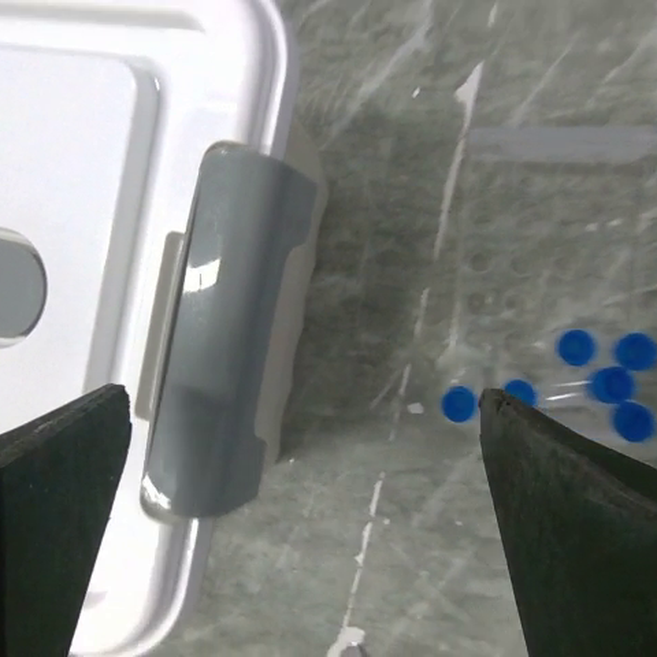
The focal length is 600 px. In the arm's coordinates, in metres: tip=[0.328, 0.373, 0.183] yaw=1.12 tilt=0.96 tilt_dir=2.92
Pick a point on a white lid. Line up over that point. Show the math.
White lid: at (13, 123)
Going straight down, the gripper lands at: (412, 377)
Gap right in the picture ~ -0.098 m
Gap up in the picture ~ 0.085 m
Picture right, in the arm's axes = (cos(yaw), sin(yaw)) = (cos(1.12), sin(1.12)) = (0.436, 0.900)
Picture up, in the arm's axes = (-sin(yaw), cos(yaw)) = (-0.900, 0.436)
Move = gap right * picture right + gap up * picture up = -0.098 * (0.436, 0.900) + 0.085 * (-0.900, 0.436) = (-0.119, -0.051) m
Goal = tip + move = (0.328, 0.373) + (-0.119, -0.051) = (0.209, 0.322) m
Distance to move = sqrt((-0.119)**2 + (-0.051)**2) = 0.129 m
Already lined up (within 0.02 m)? 0.129 >= 0.02, so no
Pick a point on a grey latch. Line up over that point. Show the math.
Grey latch: at (255, 195)
Going straight down, the gripper lands at: (412, 377)
Gap right in the picture ~ -0.014 m
Gap up in the picture ~ 0.055 m
Picture right, in the arm's axes = (cos(yaw), sin(yaw)) = (cos(1.12), sin(1.12)) = (0.436, 0.900)
Picture up, in the arm's axes = (-sin(yaw), cos(yaw)) = (-0.900, 0.436)
Move = gap right * picture right + gap up * picture up = -0.014 * (0.436, 0.900) + 0.055 * (-0.900, 0.436) = (-0.056, 0.011) m
Goal = tip + move = (0.328, 0.373) + (-0.056, 0.011) = (0.272, 0.384) m
Distance to move = sqrt((-0.056)**2 + 0.011**2) = 0.057 m
Already lined up (within 0.02 m)? 0.057 >= 0.02, so no
